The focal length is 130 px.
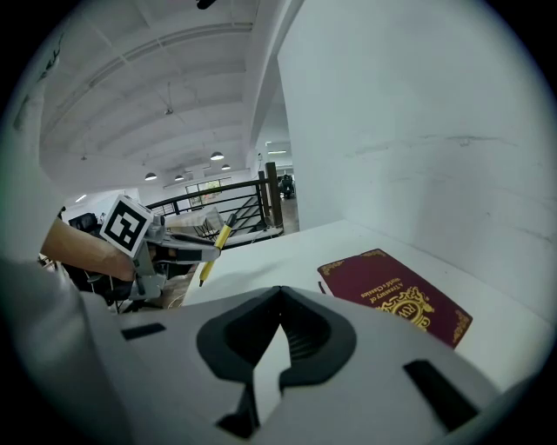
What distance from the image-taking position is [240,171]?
5.307 meters

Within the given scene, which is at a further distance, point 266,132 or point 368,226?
point 266,132

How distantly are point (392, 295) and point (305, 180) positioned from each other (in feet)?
2.718

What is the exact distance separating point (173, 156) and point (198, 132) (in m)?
1.515

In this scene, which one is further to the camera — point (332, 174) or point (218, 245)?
point (332, 174)

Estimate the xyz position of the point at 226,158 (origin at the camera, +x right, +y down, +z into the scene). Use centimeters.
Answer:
(-223.5, -267.5, 494.5)

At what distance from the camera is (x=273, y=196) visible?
7.567ft

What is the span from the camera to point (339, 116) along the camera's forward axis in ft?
1.419

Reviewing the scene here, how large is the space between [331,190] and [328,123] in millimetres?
327

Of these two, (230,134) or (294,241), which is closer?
(294,241)

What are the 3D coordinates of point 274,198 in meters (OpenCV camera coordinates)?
(-0.104, -0.431, 2.323)

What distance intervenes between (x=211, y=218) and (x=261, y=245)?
4.728ft

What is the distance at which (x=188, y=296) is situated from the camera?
25.1 centimetres

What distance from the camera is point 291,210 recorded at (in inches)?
177.32

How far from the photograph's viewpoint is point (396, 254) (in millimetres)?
279

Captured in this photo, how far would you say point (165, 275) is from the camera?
18.0 cm

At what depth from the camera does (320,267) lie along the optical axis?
0.773ft

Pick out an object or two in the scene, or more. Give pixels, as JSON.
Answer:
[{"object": "maroon book", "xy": [396, 299]}]
